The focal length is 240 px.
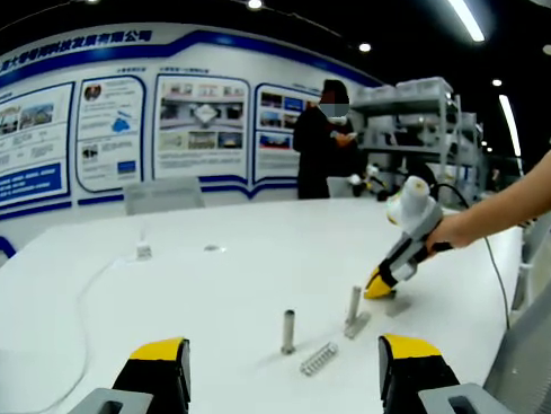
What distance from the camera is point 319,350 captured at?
237mm

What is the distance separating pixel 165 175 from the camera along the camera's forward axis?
6.759 feet

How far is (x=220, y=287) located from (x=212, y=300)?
0.045 m

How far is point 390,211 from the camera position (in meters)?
0.319

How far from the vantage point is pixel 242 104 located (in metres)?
2.305

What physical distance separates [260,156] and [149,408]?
2.553 metres

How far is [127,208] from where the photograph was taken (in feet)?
3.203

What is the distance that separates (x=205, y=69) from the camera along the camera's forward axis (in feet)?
6.693

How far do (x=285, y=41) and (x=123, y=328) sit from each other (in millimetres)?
3049

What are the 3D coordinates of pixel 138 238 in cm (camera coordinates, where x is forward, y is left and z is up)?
(64.3, 42.4, -8.9)

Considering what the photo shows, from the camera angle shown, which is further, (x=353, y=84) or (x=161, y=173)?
(x=353, y=84)

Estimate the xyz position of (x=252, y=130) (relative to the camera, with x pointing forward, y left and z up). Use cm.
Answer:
(241.9, 23.7, 80.9)

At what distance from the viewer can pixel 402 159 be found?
11.231 ft

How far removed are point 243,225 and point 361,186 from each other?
1.153 m

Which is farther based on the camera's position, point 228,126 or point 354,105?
point 354,105

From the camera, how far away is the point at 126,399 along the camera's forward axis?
4.6 centimetres

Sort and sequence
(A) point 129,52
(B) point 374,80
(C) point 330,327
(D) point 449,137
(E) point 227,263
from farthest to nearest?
1. (B) point 374,80
2. (D) point 449,137
3. (A) point 129,52
4. (E) point 227,263
5. (C) point 330,327
